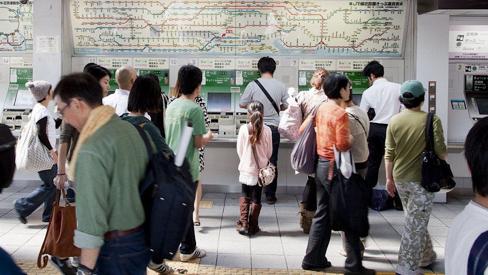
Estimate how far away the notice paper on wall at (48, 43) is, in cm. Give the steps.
Edges: (34, 44), (60, 44)
Real size ≈ 34.2 cm
Size in the image = 60 − 34 = 26 px
Focal length ≈ 460 px
Distance from the camera = focal length × real size / size in the image = 460 × 34.2 / 26 = 605.1 cm
